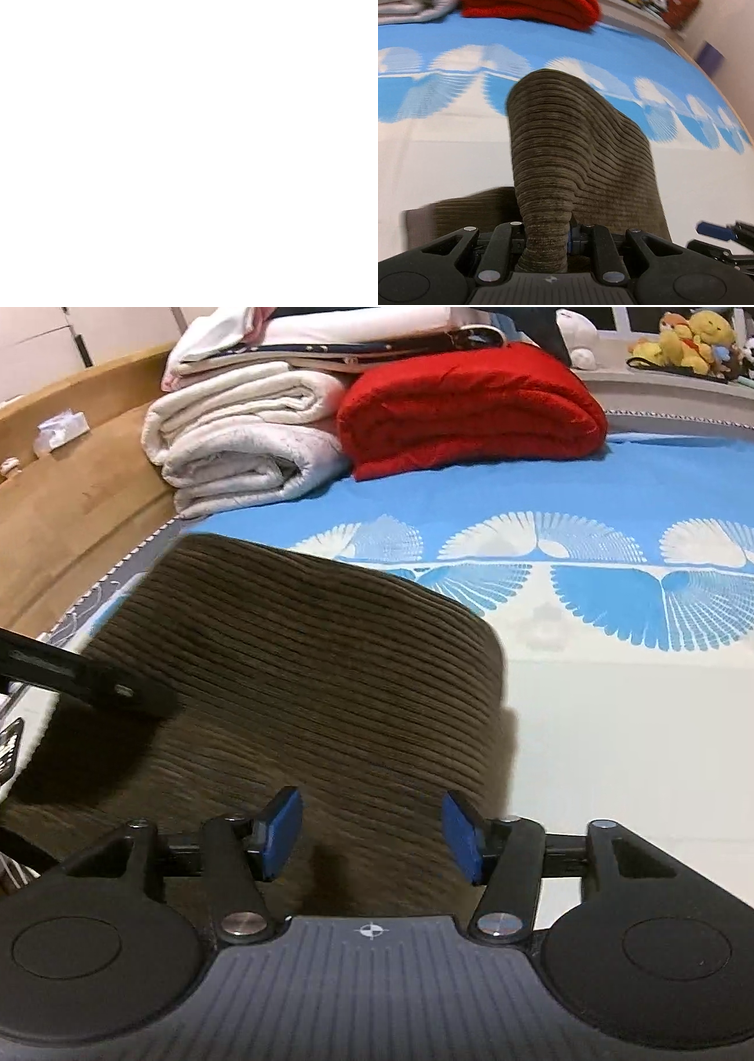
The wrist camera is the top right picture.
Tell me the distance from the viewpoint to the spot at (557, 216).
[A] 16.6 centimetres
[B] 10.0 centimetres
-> [B] 10.0 centimetres
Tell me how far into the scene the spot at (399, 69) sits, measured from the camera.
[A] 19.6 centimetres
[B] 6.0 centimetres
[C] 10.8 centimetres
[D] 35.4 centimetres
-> [D] 35.4 centimetres
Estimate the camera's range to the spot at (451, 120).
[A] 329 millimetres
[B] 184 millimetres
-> [A] 329 millimetres
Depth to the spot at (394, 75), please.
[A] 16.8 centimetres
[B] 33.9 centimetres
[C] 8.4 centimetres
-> [B] 33.9 centimetres
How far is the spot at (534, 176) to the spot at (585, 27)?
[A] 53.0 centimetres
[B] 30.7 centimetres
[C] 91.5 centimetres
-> [C] 91.5 centimetres
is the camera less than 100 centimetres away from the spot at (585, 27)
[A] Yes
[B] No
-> [A] Yes
